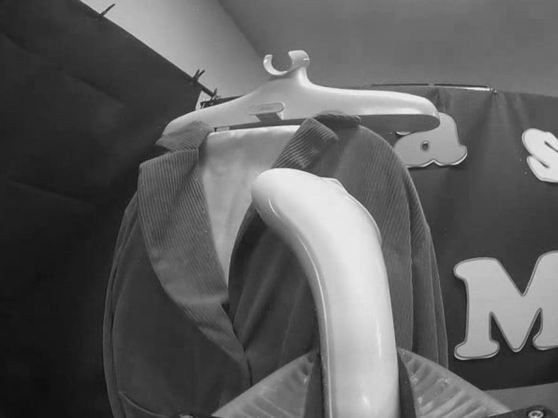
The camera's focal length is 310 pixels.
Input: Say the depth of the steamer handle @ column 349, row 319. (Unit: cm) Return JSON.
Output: {"value_cm": 11.0}
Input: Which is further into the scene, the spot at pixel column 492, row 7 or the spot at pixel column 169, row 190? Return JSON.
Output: {"value": "spot at pixel column 492, row 7"}
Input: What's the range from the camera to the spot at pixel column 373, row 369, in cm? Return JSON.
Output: {"value_cm": 9.6}
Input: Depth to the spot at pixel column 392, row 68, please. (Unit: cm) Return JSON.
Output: {"value_cm": 230.5}
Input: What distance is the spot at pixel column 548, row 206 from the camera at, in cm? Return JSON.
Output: {"value_cm": 60.8}
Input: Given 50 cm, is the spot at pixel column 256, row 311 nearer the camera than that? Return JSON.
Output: {"value": true}
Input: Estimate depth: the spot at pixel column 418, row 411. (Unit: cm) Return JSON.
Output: {"value_cm": 7.0}
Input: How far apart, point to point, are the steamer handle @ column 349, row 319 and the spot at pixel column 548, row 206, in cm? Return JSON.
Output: {"value_cm": 86.5}
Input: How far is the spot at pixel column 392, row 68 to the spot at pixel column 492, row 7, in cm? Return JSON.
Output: {"value_cm": 113.5}
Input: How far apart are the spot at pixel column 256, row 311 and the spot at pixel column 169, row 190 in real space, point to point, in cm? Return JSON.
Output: {"value_cm": 16.0}
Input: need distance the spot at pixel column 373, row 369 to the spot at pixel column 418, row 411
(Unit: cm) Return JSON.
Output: {"value_cm": 2.8}
